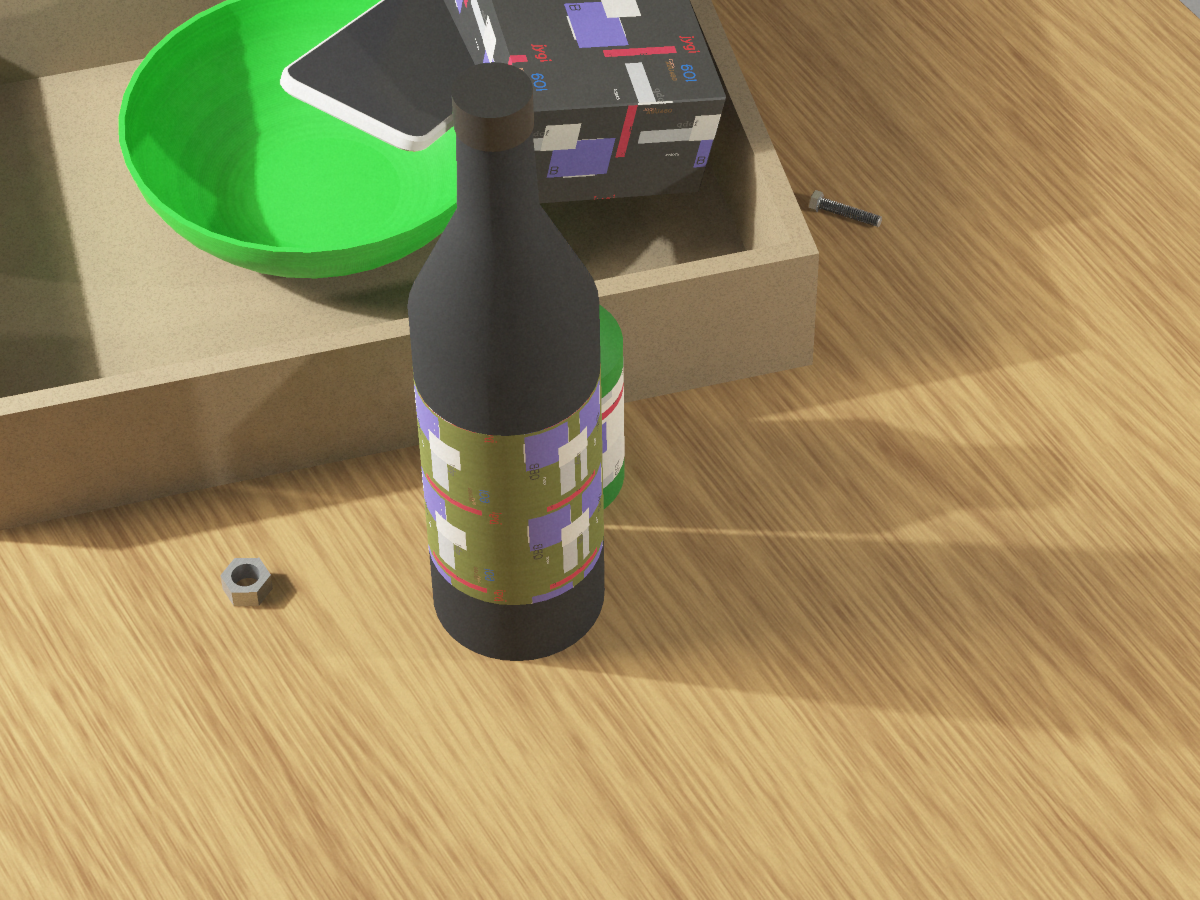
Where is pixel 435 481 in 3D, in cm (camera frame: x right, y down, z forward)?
(-6.8, 1.3, 126.9)

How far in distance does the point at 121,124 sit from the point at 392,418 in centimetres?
20.7

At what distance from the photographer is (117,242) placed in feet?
4.926

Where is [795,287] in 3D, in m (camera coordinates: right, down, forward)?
(0.089, -0.074, 1.404)

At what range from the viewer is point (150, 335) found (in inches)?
57.53

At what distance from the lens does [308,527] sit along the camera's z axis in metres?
1.388

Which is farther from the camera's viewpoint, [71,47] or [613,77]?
[71,47]

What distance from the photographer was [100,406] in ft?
4.415

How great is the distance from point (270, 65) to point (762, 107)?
0.249 metres

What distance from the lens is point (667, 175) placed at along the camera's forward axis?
144.6cm

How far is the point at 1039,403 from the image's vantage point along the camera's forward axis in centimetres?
143.0

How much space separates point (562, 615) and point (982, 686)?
183mm

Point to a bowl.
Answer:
(274, 149)

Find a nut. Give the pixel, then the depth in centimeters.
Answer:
(243, 572), 136.6 centimeters

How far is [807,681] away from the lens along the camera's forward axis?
1329mm

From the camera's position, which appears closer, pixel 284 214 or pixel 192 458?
pixel 192 458

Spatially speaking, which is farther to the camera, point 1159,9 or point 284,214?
point 1159,9

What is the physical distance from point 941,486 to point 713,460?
4.11 inches

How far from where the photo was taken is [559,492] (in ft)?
4.135
